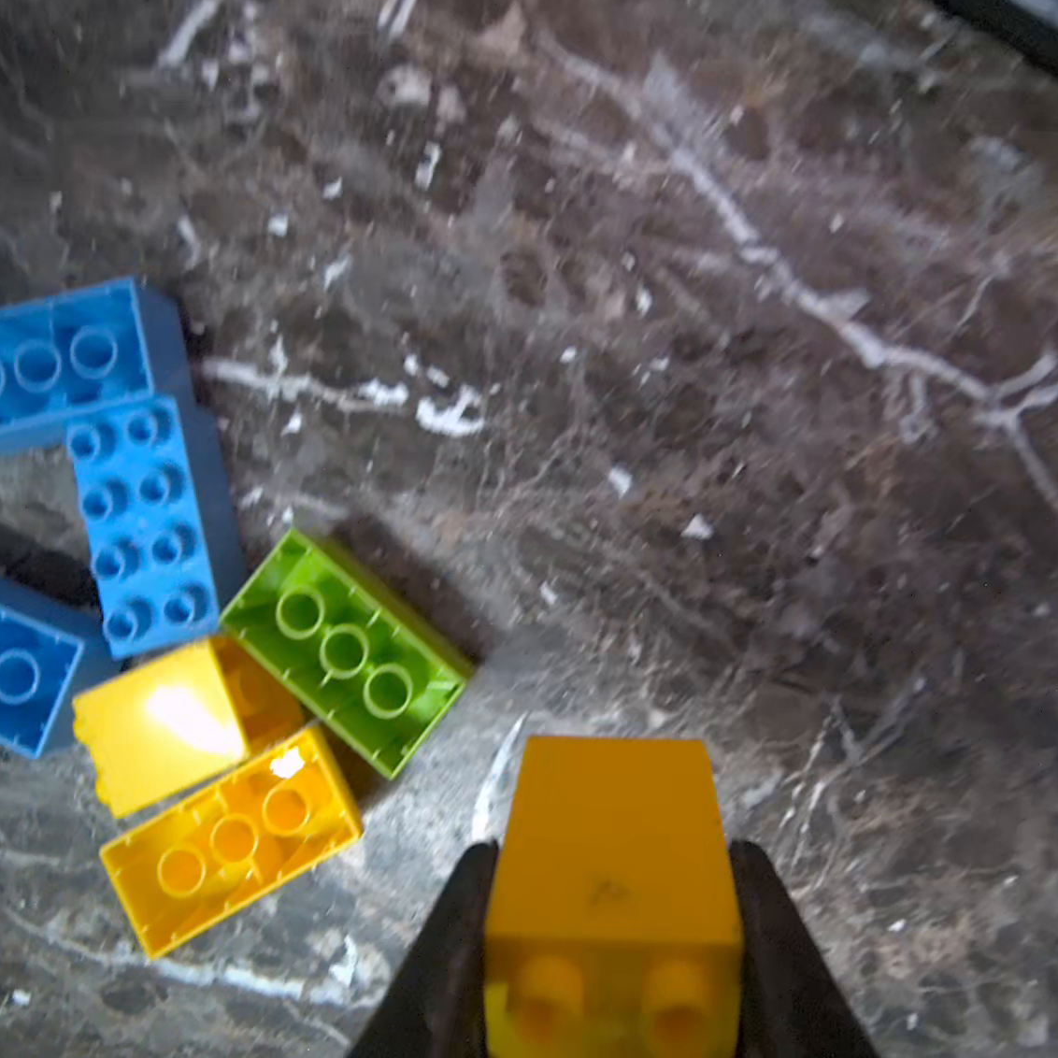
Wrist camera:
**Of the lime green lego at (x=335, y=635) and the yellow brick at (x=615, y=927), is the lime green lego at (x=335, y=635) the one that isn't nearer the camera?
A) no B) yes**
B) yes

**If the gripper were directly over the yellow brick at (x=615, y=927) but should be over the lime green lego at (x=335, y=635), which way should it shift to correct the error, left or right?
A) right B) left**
B) left

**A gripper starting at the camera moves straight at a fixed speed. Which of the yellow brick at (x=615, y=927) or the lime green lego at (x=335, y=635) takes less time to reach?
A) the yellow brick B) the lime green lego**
A) the yellow brick

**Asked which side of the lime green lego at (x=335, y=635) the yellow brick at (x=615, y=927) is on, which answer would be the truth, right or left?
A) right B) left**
A) right

